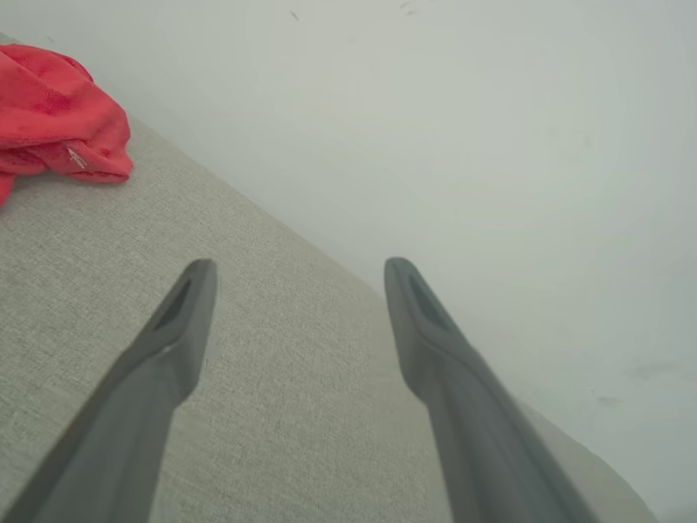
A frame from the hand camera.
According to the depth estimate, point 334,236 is 69 cm from the camera.
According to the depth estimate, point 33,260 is 23 cm from the camera.
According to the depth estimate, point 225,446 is 23 cm from the camera.
